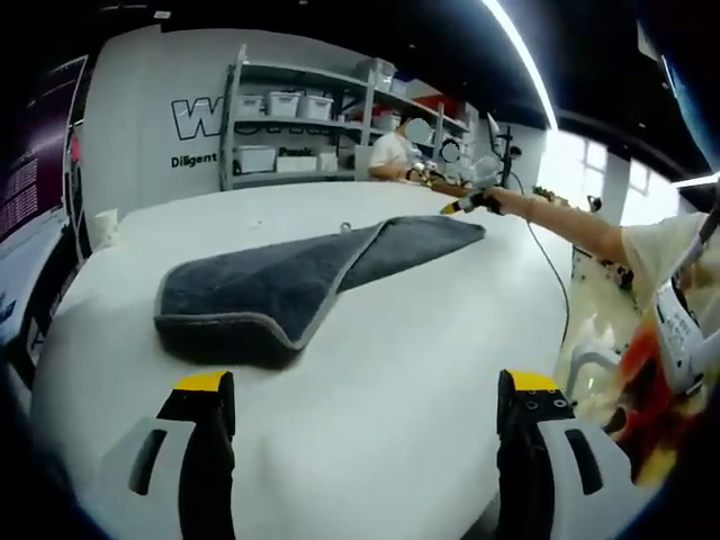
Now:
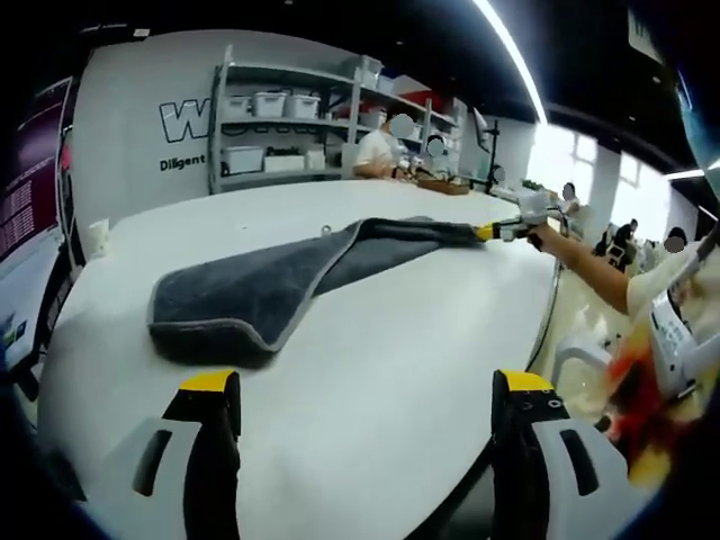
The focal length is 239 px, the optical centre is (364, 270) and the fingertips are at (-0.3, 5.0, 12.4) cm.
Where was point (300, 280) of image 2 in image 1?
[325, 275]
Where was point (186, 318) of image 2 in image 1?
[197, 312]
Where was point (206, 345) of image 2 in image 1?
[220, 341]
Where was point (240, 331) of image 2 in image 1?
[260, 326]
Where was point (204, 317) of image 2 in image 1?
[218, 311]
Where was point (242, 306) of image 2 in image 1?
[260, 300]
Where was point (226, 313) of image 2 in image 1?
[243, 307]
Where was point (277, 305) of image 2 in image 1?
[298, 301]
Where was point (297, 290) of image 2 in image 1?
[321, 285]
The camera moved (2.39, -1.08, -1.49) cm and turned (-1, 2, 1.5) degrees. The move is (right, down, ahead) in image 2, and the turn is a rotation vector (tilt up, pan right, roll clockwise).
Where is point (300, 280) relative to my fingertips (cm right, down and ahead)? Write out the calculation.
In image 1: (325, 275)
Lens distortion: too large to triangulate
Depth ≈ 31.5 cm
Right of the camera ≈ -8.6 cm
Down from the camera ≈ 1.4 cm
Offset = (right, down, depth) - fingertips = (-8.6, 1.4, 31.5) - (-0.3, 5.0, 12.4) = (-8.3, -3.6, 19.1) cm
Would closing now pinch that exact spot? no
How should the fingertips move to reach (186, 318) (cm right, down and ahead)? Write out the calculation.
In image 1: (197, 312)
Lens distortion: too large to triangulate
Depth ≈ 22.0 cm
Right of the camera ≈ -21.1 cm
Down from the camera ≈ 5.8 cm
Offset = (right, down, depth) - fingertips = (-21.1, 5.8, 22.0) - (-0.3, 5.0, 12.4) = (-20.8, 0.8, 9.6) cm
Would closing now pinch that exact spot? no
